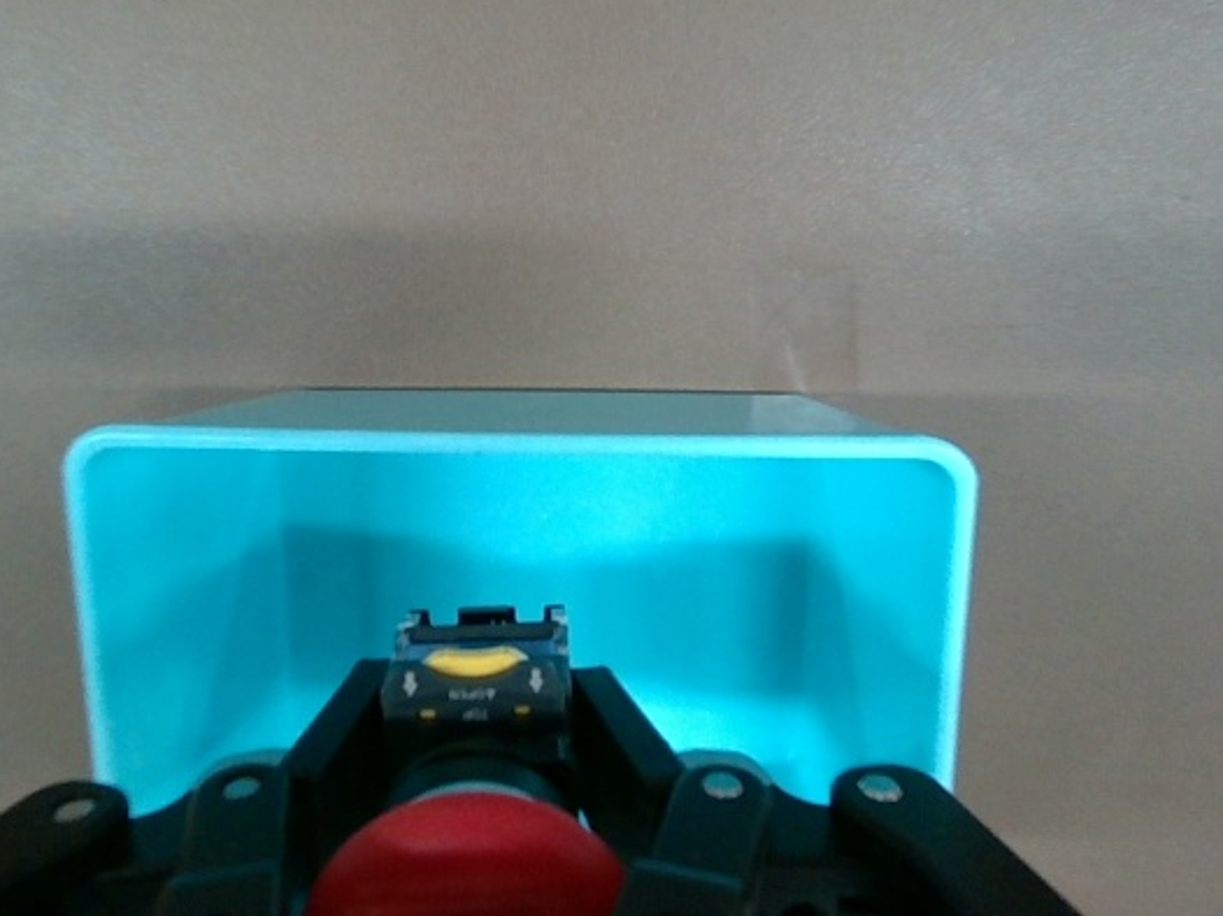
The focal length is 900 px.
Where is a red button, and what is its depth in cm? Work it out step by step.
Location: (463, 877)
Edge pixels: (338, 852), (612, 852)
Size in pixels = 612 - 338 = 274 px
Real size: about 3.1 cm
Distance = focal length * real size / size in pixels = 900 * 3.1 / 274 = 10.2 cm
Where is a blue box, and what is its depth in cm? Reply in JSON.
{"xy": [517, 475], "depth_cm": 22.0}
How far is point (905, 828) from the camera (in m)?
0.10
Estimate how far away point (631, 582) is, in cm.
22.3
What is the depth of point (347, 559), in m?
0.23
